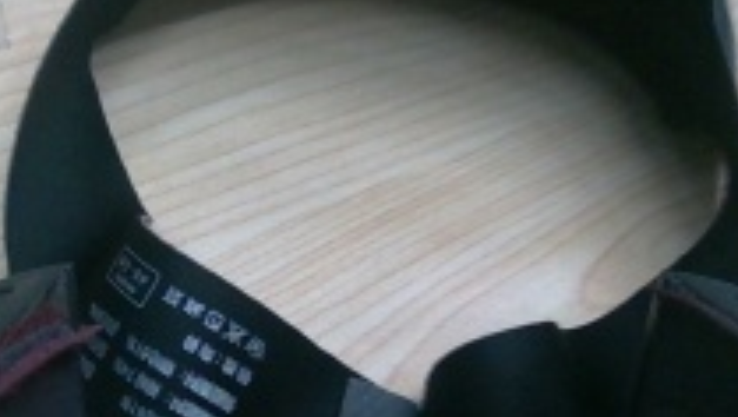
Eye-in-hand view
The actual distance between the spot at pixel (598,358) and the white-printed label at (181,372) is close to 0.06 m.
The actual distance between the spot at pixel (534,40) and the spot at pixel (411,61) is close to 0.04 m.
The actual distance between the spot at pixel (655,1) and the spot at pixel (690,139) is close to 0.04 m.
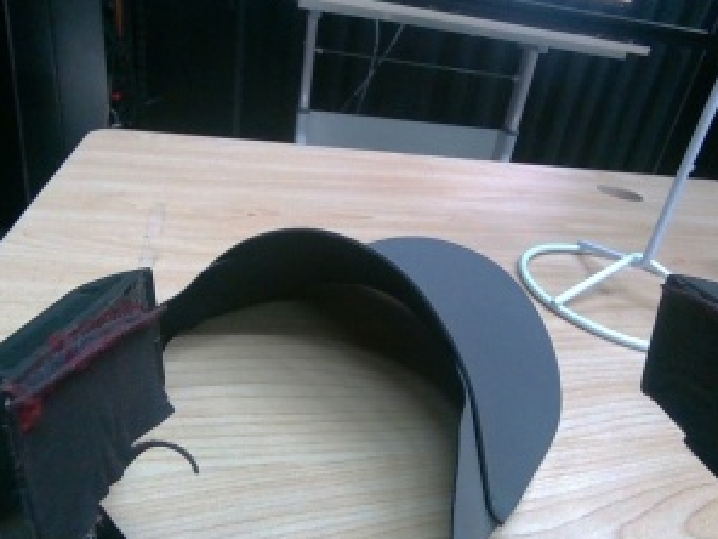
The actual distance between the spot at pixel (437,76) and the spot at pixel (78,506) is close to 2.15 m.
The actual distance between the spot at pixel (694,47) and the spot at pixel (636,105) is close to 1.14 m.
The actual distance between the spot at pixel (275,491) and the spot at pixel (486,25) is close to 1.28 m.
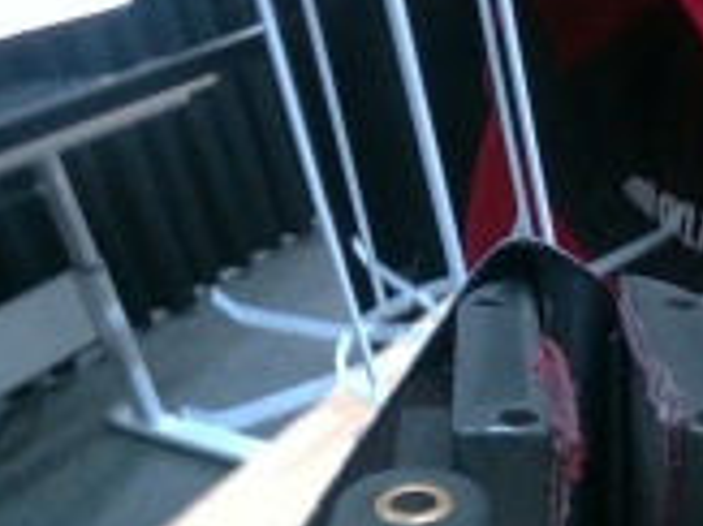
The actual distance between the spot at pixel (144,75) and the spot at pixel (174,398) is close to 0.99 m.
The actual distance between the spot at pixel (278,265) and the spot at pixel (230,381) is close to 0.73 m.
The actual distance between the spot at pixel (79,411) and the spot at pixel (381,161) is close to 1.01 m.
